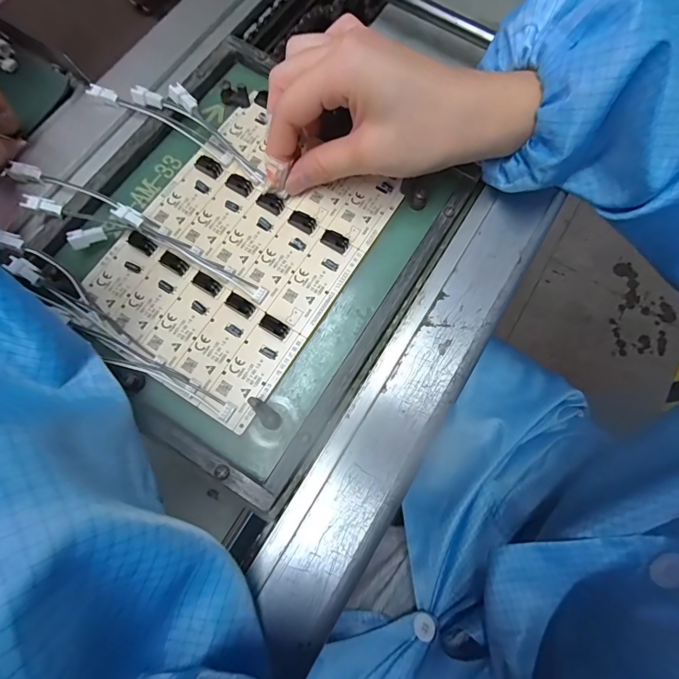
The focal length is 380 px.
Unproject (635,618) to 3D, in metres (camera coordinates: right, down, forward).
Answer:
(0.142, 0.134, 0.181)

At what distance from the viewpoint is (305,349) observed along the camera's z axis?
0.718 ft

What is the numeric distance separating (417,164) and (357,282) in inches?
2.87

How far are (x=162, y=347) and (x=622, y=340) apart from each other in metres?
1.177

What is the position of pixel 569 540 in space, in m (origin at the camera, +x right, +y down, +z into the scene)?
(0.141, 0.123, 0.231)

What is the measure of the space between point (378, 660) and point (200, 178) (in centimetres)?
42.1

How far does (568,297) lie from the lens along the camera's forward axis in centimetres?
104.0

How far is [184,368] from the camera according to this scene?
212 mm

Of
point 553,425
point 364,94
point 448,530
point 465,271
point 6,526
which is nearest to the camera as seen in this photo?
point 6,526

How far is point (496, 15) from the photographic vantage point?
0.439m

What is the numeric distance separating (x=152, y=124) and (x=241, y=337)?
153mm

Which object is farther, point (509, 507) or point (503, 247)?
point (509, 507)

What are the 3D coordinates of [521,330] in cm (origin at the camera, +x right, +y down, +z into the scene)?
(50.9, -2.5, 105.7)

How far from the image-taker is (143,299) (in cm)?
22.2

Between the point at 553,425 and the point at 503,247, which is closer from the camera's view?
the point at 503,247

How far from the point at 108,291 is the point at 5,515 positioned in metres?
0.152

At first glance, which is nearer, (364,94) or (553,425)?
(364,94)

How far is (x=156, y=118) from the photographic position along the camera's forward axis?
244mm

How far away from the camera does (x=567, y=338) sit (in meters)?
1.046

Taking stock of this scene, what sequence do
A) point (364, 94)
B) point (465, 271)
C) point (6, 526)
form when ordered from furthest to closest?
point (465, 271)
point (364, 94)
point (6, 526)

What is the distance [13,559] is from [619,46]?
11.06 inches

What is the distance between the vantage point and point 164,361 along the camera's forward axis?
8.37 inches

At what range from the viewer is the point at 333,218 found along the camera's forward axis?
0.241 meters
